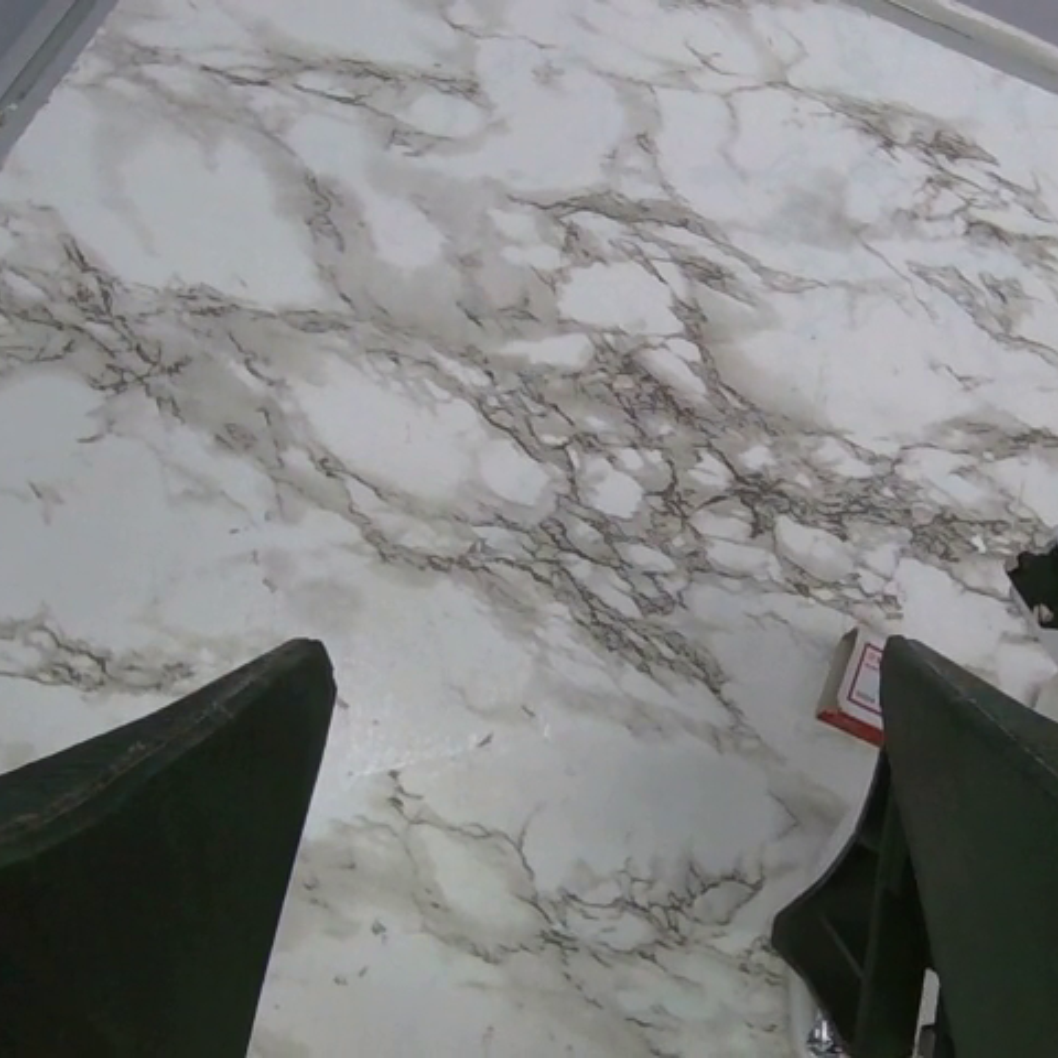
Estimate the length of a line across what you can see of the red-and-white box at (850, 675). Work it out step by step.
True size ≈ 4.1 cm
Edges: (850, 633), (850, 732)
Apparent size = 732 - 633 = 99 px
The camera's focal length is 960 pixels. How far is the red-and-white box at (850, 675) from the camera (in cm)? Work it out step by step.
Depth = focal length * true size / apparent size = 960 * 4.1 / 99 = 39.8 cm
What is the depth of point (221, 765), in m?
0.108
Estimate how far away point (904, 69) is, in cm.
53.7
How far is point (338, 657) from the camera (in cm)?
36.2
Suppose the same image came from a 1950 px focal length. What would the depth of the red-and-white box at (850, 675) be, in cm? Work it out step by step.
Depth = focal length * true size / apparent size = 1950 * 4.1 / 99 = 80.8 cm
